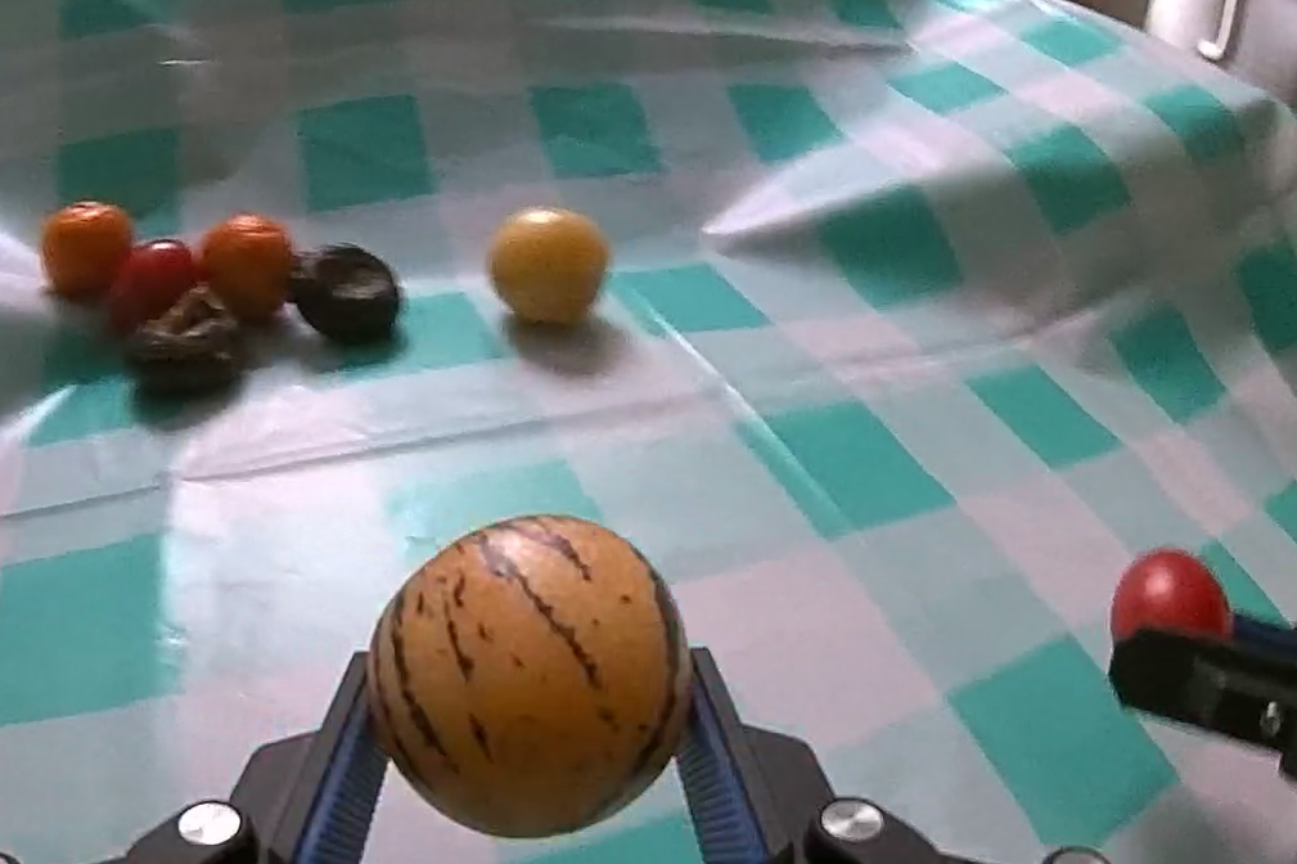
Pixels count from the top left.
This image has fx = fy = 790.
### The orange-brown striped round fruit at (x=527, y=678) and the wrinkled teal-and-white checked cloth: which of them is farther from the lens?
the wrinkled teal-and-white checked cloth

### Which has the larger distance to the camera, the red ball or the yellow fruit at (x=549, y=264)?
the yellow fruit

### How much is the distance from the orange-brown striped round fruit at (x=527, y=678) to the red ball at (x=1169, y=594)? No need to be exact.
14 centimeters

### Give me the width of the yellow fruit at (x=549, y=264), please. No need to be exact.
4 centimeters

